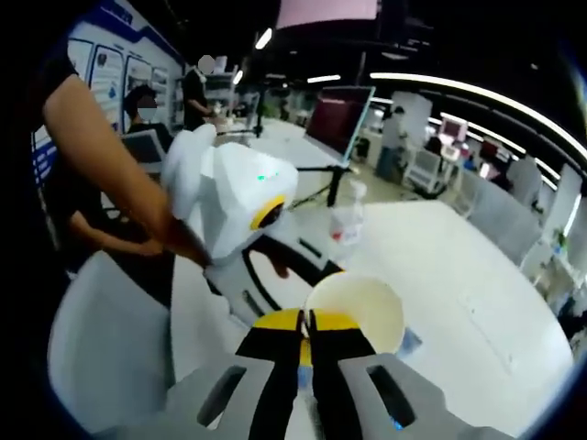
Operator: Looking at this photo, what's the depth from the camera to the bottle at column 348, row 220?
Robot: approximately 34.5 cm
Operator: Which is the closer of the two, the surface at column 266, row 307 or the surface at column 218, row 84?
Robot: the surface at column 266, row 307
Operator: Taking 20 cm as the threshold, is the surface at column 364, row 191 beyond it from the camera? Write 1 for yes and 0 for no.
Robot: 1
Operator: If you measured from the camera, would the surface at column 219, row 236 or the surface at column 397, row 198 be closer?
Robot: the surface at column 219, row 236
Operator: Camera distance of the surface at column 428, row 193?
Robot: approximately 260.3 cm
